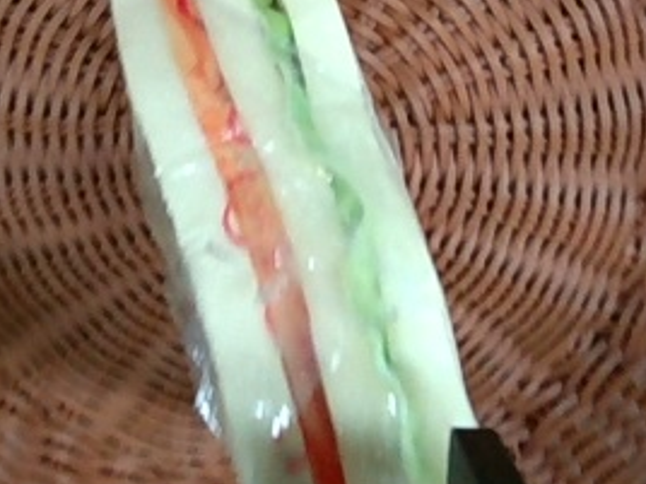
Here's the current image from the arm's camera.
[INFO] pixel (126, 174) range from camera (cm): 25
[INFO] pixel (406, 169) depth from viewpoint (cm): 26
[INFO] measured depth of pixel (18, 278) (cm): 27
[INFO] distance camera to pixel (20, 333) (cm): 27
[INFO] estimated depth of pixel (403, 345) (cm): 18
